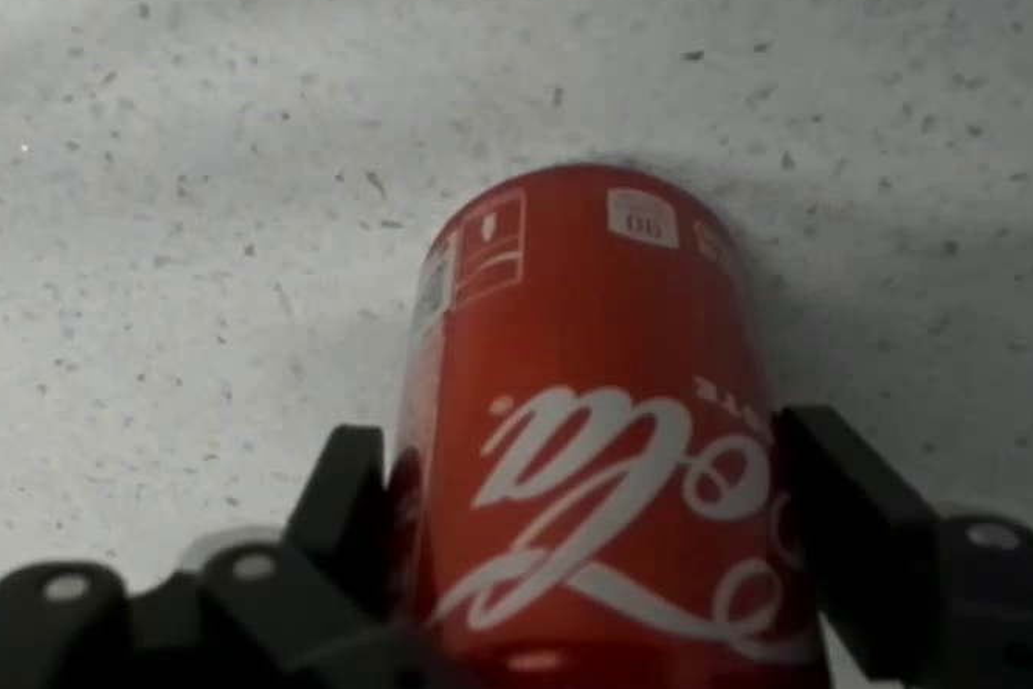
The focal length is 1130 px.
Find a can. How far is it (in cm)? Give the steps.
Pixel: (597, 399)
Edges: (399, 502), (771, 423)
Span in the image = √((771 - 399)² + (502 - 423)²) = 380 px
True span ≈ 5.1 cm
Distance = focal length · true span / span in the image = 1130 · 5.1 / 380 = 15.2 cm
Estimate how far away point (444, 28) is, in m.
0.18
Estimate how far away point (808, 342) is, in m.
0.20
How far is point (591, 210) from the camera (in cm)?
17.3
